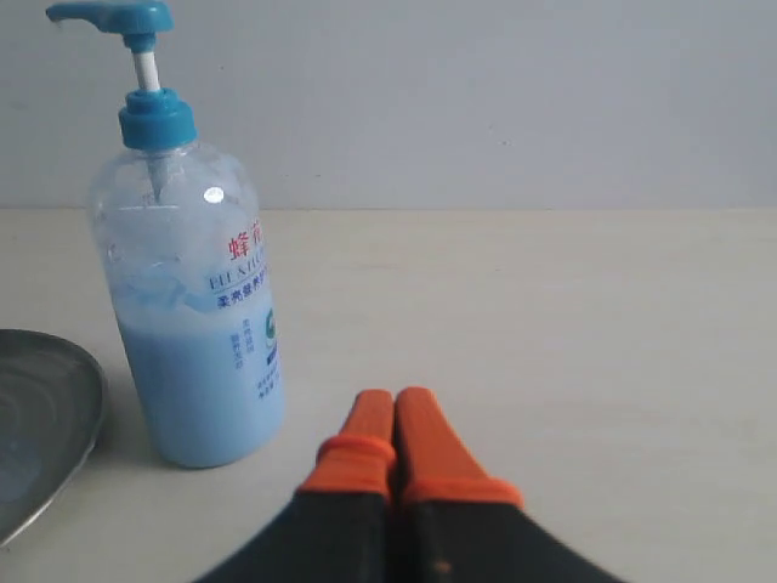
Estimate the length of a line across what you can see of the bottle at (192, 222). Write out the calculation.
Real span ≈ 8.4 cm
Edge pixels: (96, 243), (257, 209)
Span in pixels = √((257 − 96)² + (243 − 209)²) = 165 px
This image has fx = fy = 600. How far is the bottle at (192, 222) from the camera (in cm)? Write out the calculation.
Distance from the camera = focal length × real span ÷ span in pixels = 600 × 8.4 ÷ 165 = 30.5 cm
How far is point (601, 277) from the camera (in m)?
0.562
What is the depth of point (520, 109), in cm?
63.4
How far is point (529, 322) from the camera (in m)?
0.501
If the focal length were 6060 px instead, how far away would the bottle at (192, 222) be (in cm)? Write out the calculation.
Distance from the camera = focal length × real span ÷ span in pixels = 6060 × 8.4 ÷ 165 = 308.5 cm
